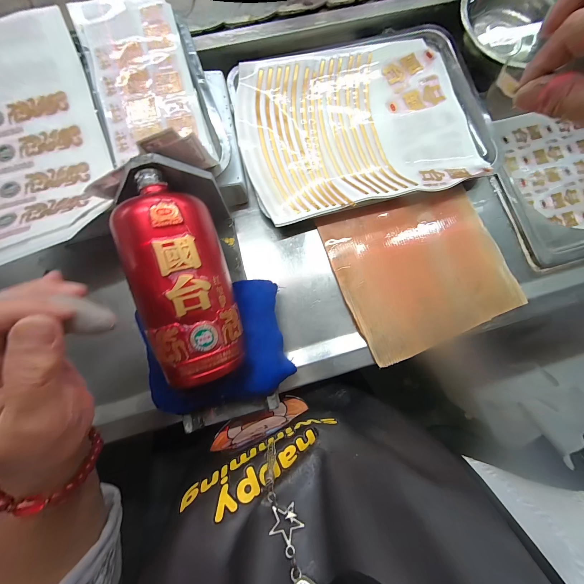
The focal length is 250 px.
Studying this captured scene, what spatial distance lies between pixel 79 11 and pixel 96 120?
0.142m

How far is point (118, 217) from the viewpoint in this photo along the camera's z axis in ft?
0.671

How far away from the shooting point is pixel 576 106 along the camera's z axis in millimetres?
158

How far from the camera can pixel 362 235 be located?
346 mm

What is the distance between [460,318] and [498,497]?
203 millimetres

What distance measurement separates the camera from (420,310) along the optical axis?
335mm

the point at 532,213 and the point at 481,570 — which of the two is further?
the point at 532,213

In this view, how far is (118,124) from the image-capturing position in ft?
1.032

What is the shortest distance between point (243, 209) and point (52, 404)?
287mm

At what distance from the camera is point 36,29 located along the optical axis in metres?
0.319

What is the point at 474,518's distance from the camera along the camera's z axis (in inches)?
6.22

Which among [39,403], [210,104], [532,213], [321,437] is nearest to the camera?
[39,403]

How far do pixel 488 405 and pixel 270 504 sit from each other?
39.28 inches

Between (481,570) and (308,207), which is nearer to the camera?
(481,570)

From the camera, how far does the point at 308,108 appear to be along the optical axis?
0.374 meters

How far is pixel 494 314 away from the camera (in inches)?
12.78

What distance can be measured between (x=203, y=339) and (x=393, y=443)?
0.599ft

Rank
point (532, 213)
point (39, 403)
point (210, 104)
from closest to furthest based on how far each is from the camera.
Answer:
point (39, 403), point (210, 104), point (532, 213)

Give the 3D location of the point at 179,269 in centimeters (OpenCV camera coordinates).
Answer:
(-8.9, -1.8, 20.1)

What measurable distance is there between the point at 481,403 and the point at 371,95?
0.998 metres

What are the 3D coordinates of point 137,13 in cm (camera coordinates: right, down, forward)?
(-19.9, -35.7, 32.7)

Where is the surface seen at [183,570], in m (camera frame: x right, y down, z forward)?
(-0.070, 0.179, 0.164)

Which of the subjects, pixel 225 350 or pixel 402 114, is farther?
pixel 402 114
